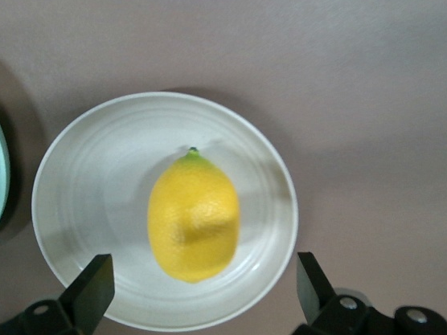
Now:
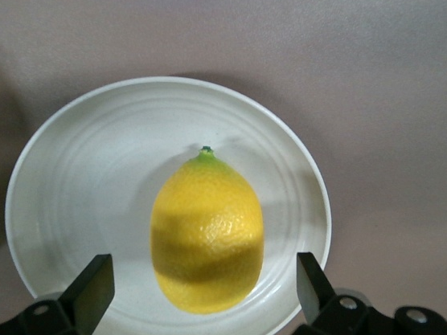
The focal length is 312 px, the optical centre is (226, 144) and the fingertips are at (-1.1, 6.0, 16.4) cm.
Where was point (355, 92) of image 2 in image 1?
[317, 102]
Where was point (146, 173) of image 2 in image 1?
[145, 169]
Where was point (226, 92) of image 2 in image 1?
[208, 104]
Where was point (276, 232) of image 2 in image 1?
[255, 219]
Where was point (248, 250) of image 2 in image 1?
[225, 229]
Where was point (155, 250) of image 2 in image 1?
[152, 230]
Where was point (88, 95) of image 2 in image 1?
[98, 107]
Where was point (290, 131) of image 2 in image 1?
[261, 135]
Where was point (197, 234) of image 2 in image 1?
[184, 215]
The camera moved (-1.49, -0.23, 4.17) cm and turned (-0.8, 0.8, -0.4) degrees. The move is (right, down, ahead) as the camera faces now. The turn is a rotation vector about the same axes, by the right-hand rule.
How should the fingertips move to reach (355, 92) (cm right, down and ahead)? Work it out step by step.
In image 1: (317, 102)
Lens distortion: small
Without the rotation = (317, 102) rotated by (0.8, -0.8, 0.4) degrees = (313, 98)
Shift in x = 313 - 355 = -42 px
Pixels from centre = 313 - 226 = 87 px
Depth = (focal length · move right - pixels from centre · move ahead) / shift = (312 · (-1.49) - 87 · 4.17) / (-42) = (-464.88 - 362.79) / (-42) = -827.67 / (-42) = 19.7 cm
Right of the camera = (x - centre x) · depth / focal length = (355 - 226) · 19.7 / 312 = 8.1 cm
Down from the camera = (y - centre y) · depth / focal length = (92 - 144) · 19.7 / 312 = -3.3 cm
From the fingertips = (right, down, depth) - fingertips = (8.1, -3.3, 19.7) - (-1.1, 6.0, 16.4) = (9.2, -9.3, 3.3) cm
Would closing now pinch that exact spot? no
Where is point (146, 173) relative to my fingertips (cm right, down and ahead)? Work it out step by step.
In image 1: (145, 169)
Lens distortion: small
Without the rotation = (145, 169) rotated by (0.8, -0.8, 0.4) degrees = (140, 164)
Shift in y = 164 - 173 = -9 px, too small to triangulate
Depth by eye ≈ 20.2 cm
Right of the camera = (x - centre x) · depth / focal length = (146 - 226) · 20.2 / 312 = -5.2 cm
Down from the camera = (y - centre y) · depth / focal length = (173 - 144) · 20.2 / 312 = 1.9 cm
From the fingertips = (right, down, depth) - fingertips = (-5.2, 1.9, 20.2) - (-1.1, 6.0, 16.4) = (-4.1, -4.1, 3.8) cm
Would closing now pinch that exact spot? no
